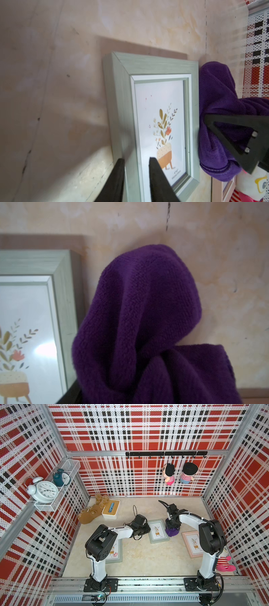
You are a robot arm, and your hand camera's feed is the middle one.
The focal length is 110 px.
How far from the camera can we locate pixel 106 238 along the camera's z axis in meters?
0.099

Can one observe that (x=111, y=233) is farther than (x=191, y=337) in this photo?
No

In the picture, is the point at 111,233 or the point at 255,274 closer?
the point at 111,233

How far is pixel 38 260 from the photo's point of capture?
0.088 m

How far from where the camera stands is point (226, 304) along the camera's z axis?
125 mm

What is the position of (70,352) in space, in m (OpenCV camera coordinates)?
(-0.064, 0.046, 0.107)

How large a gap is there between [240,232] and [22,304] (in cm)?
21.1

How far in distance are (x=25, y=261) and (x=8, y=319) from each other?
0.055 meters

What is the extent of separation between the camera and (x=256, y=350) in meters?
0.140

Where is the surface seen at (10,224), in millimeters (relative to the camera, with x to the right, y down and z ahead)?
(-106, -62, 87)

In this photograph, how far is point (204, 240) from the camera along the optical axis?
0.110m

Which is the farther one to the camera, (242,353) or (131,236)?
(242,353)

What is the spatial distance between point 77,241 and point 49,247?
1.01 inches

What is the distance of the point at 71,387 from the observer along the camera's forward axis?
6.8 cm

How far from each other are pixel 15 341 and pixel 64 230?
10.9cm

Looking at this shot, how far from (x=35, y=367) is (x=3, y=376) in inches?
1.36

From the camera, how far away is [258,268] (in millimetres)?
122

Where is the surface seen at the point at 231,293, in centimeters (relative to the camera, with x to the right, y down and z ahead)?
(9.7, -0.9, 12.3)

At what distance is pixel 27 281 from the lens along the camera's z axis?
9.1 cm

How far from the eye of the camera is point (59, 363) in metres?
0.112

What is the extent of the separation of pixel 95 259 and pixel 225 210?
0.124m
